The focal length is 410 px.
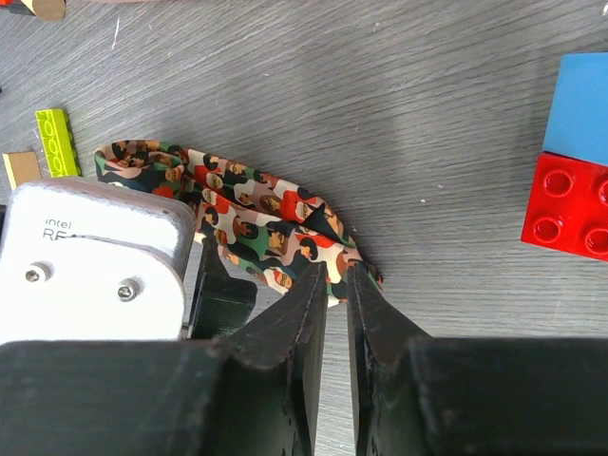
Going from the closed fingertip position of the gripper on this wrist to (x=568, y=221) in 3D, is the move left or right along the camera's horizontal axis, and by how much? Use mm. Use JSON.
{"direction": "right", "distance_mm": 77}

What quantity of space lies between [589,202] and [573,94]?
0.115ft

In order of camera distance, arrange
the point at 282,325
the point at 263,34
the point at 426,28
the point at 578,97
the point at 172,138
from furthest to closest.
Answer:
the point at 172,138, the point at 263,34, the point at 426,28, the point at 578,97, the point at 282,325

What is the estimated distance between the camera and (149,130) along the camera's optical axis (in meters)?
0.322

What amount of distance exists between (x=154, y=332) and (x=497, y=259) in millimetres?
151

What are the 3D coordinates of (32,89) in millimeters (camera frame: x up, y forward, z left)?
(133, 417, 259)

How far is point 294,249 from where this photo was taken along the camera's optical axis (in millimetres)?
246

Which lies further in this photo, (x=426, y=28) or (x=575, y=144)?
(x=426, y=28)

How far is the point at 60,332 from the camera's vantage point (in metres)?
0.104

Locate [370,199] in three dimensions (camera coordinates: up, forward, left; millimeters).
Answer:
(16, 219, -36)

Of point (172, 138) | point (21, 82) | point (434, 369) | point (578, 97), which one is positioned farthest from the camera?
point (21, 82)

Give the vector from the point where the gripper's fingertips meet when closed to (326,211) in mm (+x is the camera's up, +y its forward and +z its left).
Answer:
(26, 74, -1)

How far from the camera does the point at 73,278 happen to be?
0.103m

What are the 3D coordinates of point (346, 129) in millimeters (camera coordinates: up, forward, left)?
(52, 217, -23)

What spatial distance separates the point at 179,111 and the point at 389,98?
162mm

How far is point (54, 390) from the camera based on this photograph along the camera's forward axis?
0.034 m

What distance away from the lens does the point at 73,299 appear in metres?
0.103

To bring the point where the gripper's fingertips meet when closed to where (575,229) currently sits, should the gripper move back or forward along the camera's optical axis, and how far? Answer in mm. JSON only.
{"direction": "back", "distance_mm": 21}

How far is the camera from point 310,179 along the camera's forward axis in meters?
0.241

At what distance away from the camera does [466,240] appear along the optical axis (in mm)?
192

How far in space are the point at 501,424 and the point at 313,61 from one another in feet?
0.706

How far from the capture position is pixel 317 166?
0.235 m

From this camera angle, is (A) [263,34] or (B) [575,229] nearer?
(B) [575,229]

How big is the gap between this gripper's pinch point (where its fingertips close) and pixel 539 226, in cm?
7.4

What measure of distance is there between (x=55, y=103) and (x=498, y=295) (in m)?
0.409
